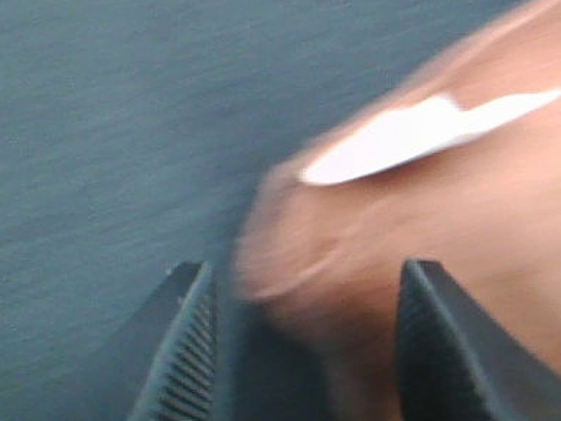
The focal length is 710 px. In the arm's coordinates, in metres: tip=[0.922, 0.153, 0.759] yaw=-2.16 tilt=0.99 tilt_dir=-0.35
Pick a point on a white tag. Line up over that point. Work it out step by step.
White tag: at (408, 134)
Spot straight below the gripper: (346, 356)
Offset right in the picture ≈ 0.018 m
Offset up in the picture ≈ 0.047 m
Picture right, in the arm's axes = (cos(yaw), sin(yaw)) = (cos(-2.16), sin(-2.16)) = (-0.556, -0.831)
Picture up, in the arm's axes = (-sin(yaw), cos(yaw)) = (0.831, -0.556)
Move = offset right × picture right + offset up × picture up = 0.018 × (-0.556, -0.831) + 0.047 × (0.831, -0.556) = (0.029, -0.041) m
Goal = tip + move = (0.922, 0.153) + (0.029, -0.041) = (0.951, 0.112) m
Length of the move = √(0.029² + (-0.041)²) = 0.050 m
Lined up to begin with (within 0.02 m)? 0.050 ≥ 0.02, so no
